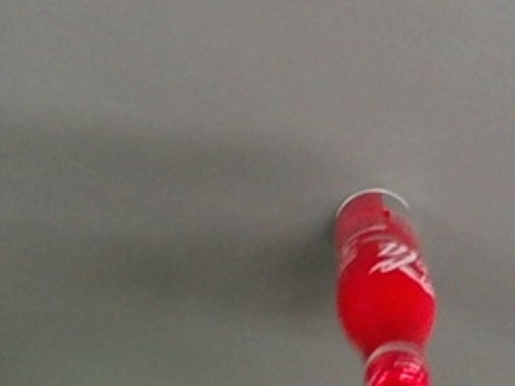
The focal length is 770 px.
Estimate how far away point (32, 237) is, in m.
0.497
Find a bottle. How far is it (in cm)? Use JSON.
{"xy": [386, 305], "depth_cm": 35.5}
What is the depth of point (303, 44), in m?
0.470
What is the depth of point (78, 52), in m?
0.463
